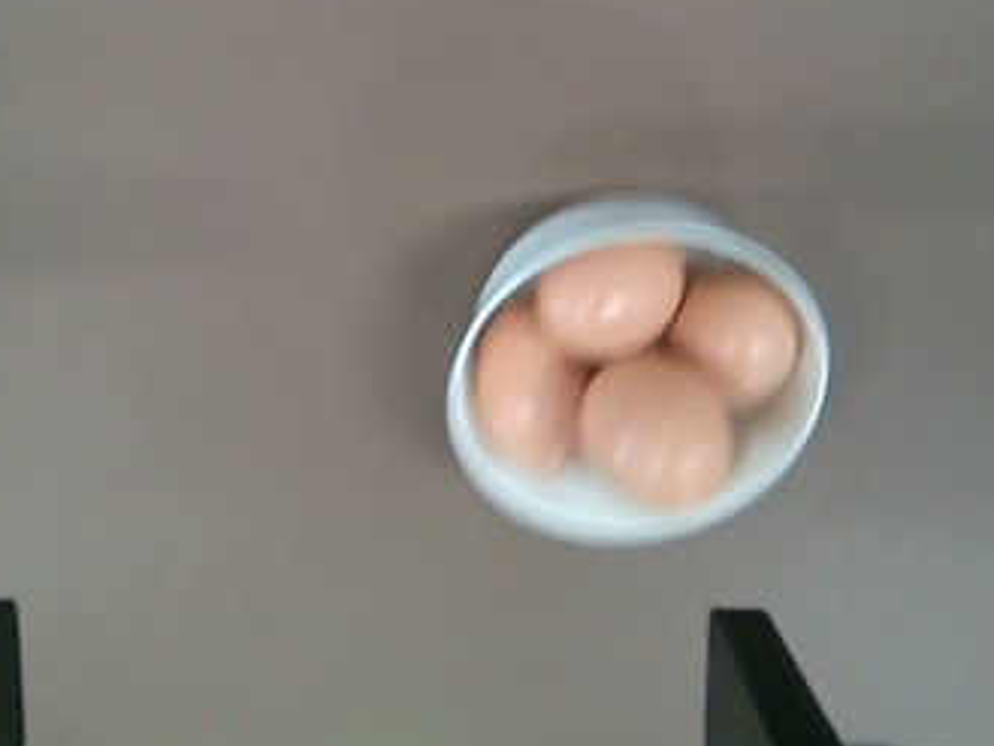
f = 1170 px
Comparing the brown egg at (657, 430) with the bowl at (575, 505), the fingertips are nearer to the brown egg.
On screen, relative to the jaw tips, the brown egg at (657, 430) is higher.
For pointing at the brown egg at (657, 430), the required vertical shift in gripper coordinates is down.
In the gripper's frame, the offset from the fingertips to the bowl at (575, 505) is 5.4 cm right, 6.6 cm down and 22.1 cm forward.
